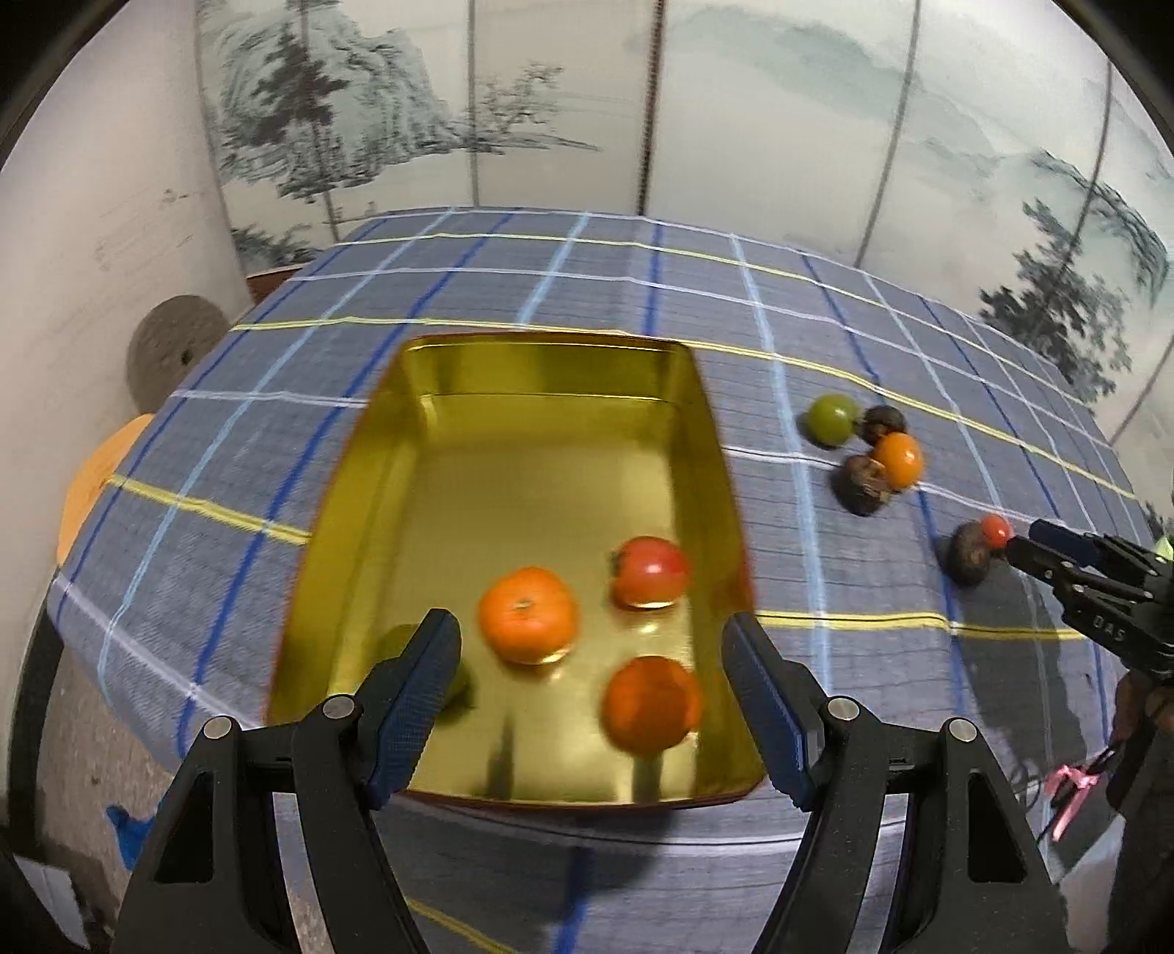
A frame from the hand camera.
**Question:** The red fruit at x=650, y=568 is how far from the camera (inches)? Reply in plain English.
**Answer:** The red fruit at x=650, y=568 is at a depth of 7.3 in.

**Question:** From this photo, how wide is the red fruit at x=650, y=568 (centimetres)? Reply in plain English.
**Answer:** Edge to edge, the red fruit at x=650, y=568 spans 3.3 cm.

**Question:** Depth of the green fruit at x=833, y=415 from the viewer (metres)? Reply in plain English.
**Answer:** Looking through the camera, the green fruit at x=833, y=415 is about 0.257 m away.

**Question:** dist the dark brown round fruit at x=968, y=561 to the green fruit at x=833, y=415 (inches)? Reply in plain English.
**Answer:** The distance from the dark brown round fruit at x=968, y=561 to the green fruit at x=833, y=415 is 5.1 in.

